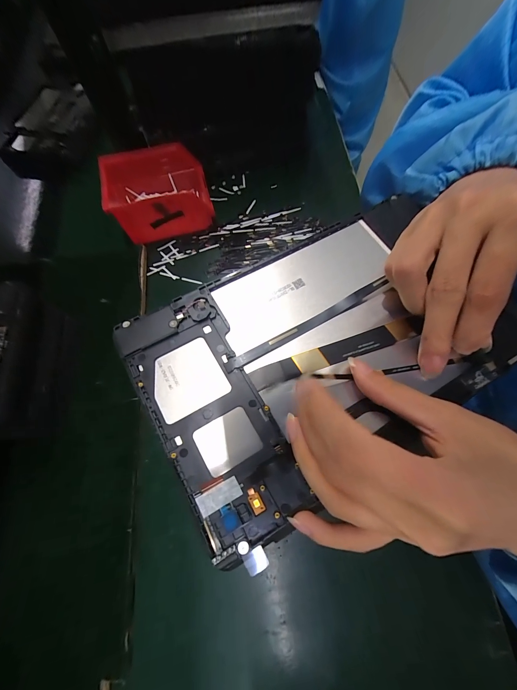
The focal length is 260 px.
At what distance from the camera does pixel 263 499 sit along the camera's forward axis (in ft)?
0.416

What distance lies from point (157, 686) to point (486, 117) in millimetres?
515

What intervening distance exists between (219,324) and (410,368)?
0.403 ft

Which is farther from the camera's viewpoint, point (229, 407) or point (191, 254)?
point (191, 254)

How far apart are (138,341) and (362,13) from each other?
30.70 inches

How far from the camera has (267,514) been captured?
12.4 cm

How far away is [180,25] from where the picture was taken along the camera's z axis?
336 millimetres

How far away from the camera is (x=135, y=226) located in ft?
1.324

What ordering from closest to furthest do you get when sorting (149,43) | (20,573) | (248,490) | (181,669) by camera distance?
1. (248,490)
2. (181,669)
3. (20,573)
4. (149,43)

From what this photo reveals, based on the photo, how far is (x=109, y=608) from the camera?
23.5 cm

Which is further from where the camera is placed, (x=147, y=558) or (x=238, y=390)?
(x=147, y=558)

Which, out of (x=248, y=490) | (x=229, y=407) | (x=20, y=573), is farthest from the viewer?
(x=20, y=573)

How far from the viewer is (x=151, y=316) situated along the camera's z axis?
0.568 feet

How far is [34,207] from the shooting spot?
0.518 m

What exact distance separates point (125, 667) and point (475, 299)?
40.1 cm

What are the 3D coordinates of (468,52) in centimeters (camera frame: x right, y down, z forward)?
(19.1, -26.1, 25.4)

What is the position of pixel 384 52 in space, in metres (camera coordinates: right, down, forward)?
(0.303, -0.686, 0.678)

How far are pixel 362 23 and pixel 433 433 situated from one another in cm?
80.5

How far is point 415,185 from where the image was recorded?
0.681ft

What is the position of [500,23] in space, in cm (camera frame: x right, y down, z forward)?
(19.7, -25.7, 22.9)

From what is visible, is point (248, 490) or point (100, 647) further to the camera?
point (100, 647)

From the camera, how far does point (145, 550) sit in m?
0.258

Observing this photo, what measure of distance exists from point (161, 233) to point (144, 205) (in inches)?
2.01
